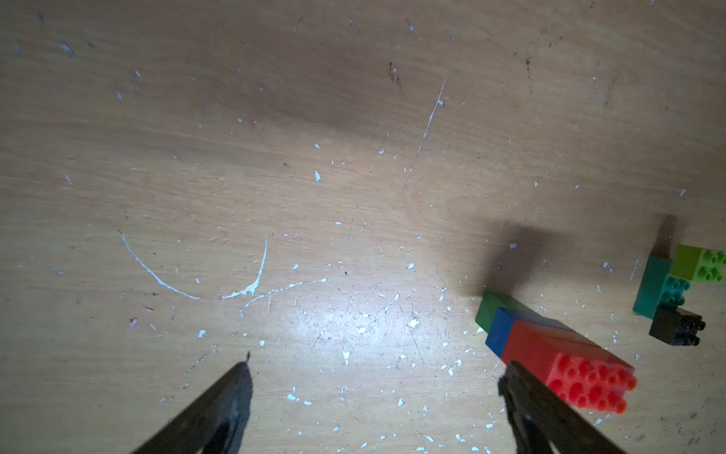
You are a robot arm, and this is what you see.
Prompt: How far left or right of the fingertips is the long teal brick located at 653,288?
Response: Right 11.9 in.

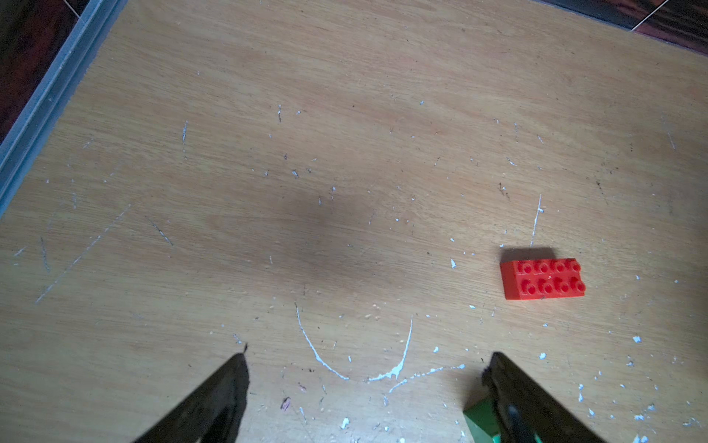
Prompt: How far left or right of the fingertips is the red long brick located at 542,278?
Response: Right 6.3 in.

